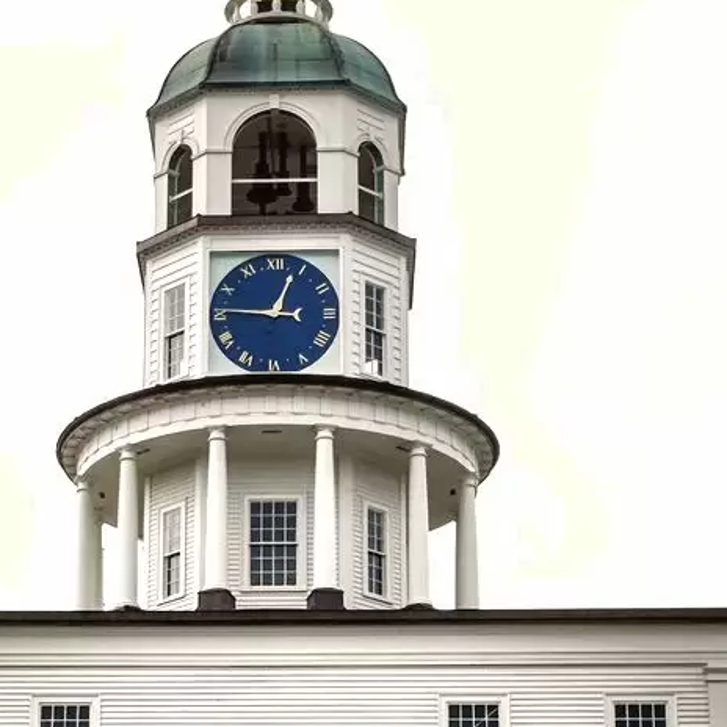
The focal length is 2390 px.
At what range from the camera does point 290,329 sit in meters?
48.6

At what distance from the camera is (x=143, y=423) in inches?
1845

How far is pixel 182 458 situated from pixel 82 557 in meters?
3.18

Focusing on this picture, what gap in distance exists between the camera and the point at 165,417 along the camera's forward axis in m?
46.7

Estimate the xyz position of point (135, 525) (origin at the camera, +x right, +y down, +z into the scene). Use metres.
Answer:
(-4.46, 3.17, 46.61)

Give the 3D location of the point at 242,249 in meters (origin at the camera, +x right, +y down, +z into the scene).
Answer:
(-2.49, -2.33, 49.07)

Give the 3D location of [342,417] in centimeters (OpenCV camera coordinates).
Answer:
(-41, 105, 4635)

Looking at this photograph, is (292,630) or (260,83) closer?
(292,630)

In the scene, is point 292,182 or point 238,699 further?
point 292,182

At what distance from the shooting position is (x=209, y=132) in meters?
50.1

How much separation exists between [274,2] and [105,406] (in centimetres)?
1094

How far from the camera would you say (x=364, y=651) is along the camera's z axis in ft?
140

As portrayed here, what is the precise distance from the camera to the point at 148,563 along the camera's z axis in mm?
48127

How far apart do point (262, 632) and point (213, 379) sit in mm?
5846

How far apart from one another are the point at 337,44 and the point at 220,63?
2.60 m

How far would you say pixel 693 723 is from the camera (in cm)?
4212

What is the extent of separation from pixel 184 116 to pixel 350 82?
3.66 m

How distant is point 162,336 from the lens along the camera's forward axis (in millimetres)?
49403

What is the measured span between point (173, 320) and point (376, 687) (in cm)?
1044

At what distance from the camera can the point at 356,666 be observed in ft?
140
